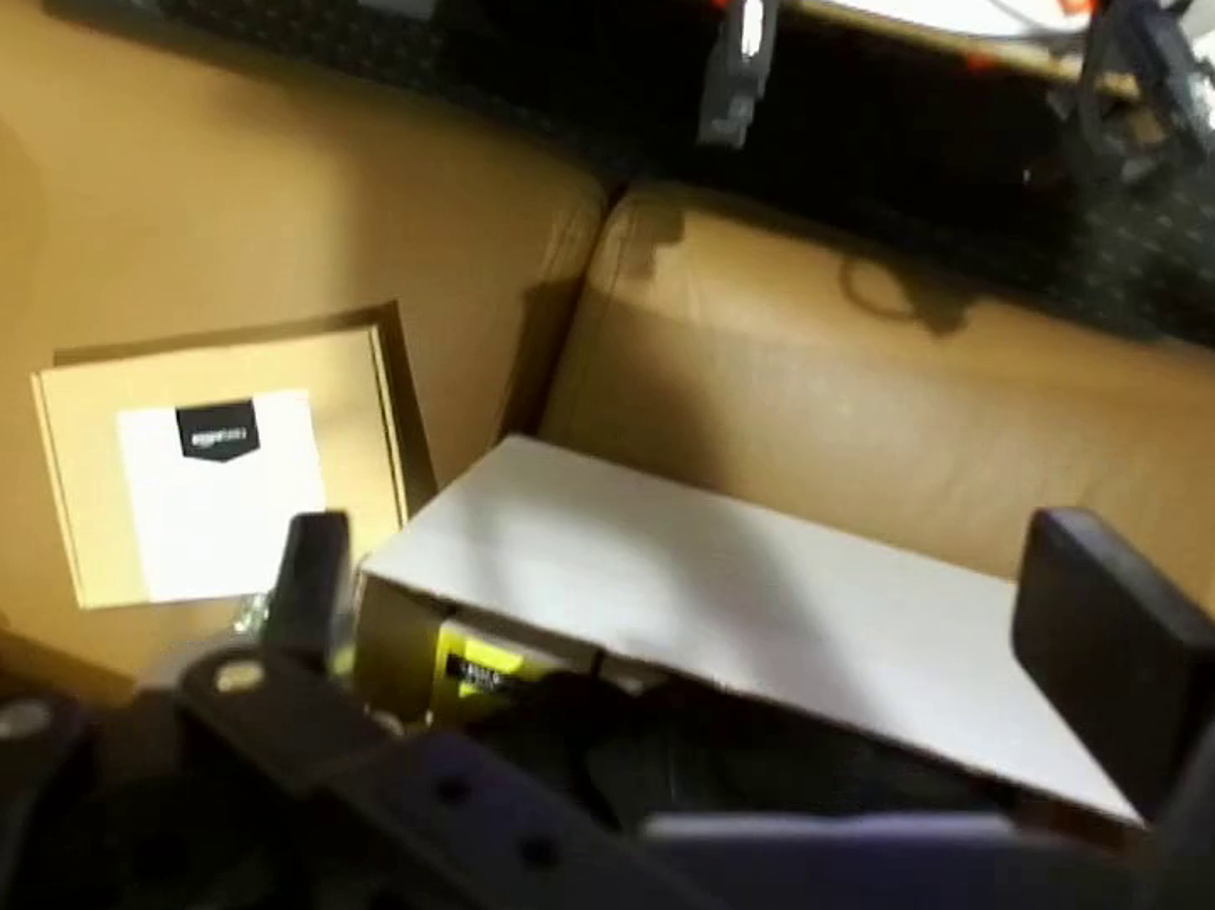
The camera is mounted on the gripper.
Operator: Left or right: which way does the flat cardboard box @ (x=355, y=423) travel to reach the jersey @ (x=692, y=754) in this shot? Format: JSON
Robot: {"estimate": "right"}
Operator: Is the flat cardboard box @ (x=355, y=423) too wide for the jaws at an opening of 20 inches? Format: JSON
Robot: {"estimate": false}
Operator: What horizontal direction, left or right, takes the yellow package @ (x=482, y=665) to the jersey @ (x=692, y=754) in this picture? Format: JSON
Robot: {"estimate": "right"}
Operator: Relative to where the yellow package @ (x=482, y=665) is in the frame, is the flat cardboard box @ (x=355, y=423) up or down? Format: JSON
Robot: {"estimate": "up"}
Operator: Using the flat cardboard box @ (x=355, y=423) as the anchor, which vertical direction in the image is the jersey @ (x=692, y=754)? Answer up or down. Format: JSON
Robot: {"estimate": "down"}
